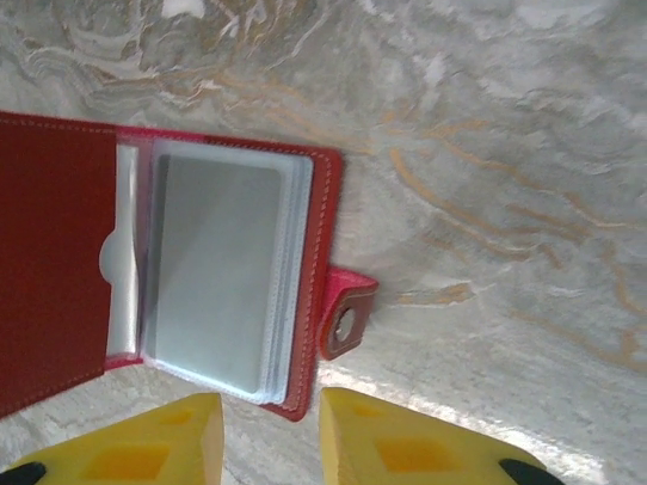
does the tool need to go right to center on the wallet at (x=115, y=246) no
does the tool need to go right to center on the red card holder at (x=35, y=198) no
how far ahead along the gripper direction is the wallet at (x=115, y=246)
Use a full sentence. Depth-wise, along the approach, the wallet at (x=115, y=246) lies in front of the fingers by 9.7 centimeters.
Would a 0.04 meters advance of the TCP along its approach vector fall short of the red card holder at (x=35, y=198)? yes
